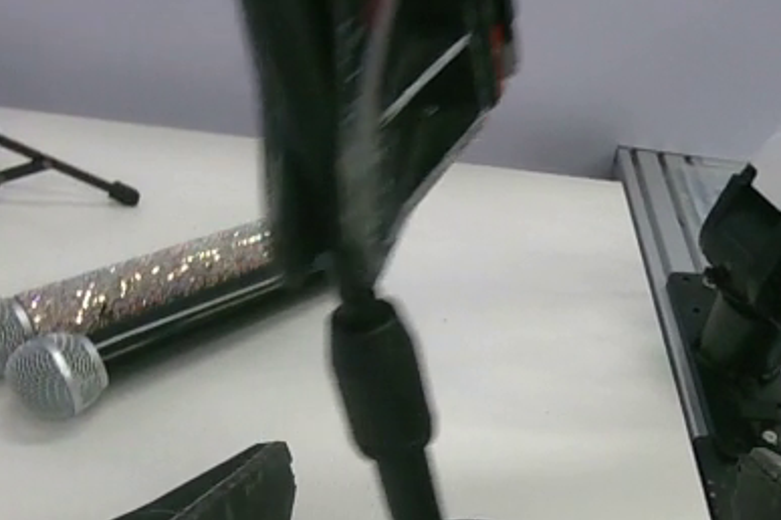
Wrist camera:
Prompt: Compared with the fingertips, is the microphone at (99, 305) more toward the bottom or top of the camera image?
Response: Top.

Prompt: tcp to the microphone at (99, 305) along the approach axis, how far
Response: 10.6 in.

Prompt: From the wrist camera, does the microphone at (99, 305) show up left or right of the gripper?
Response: Left.

